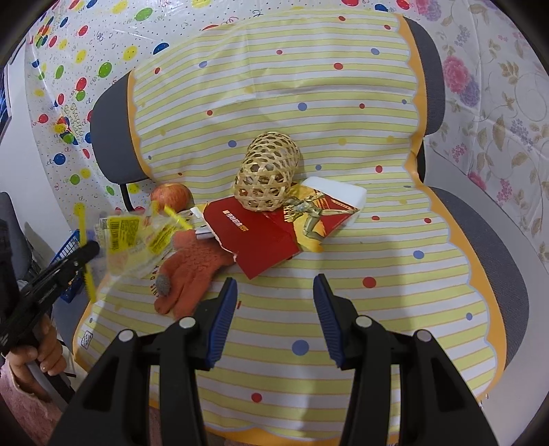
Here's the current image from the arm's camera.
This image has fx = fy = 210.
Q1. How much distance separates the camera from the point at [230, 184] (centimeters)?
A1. 40.1

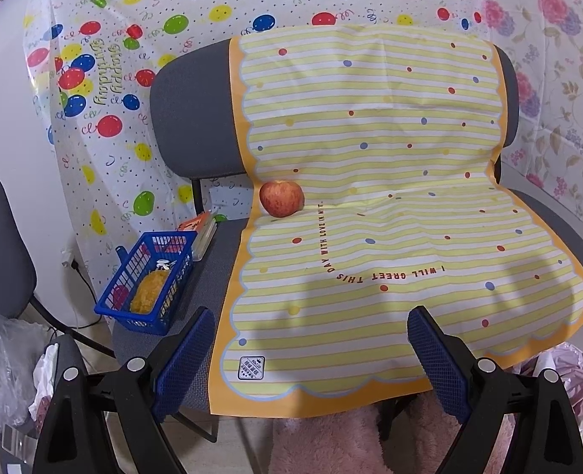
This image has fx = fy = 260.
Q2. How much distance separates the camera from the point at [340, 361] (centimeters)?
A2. 24.5

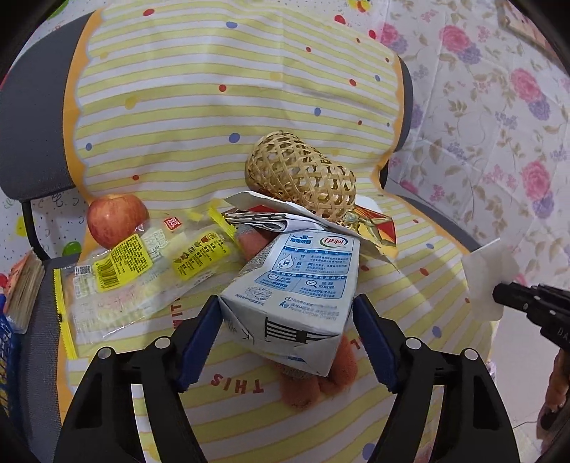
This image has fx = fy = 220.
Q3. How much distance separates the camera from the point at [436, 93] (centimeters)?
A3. 42.7

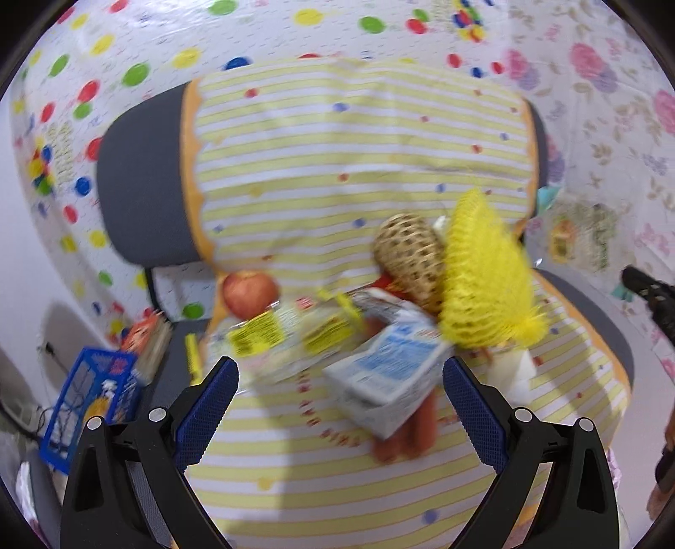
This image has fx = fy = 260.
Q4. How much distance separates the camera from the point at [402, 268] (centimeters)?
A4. 30.1

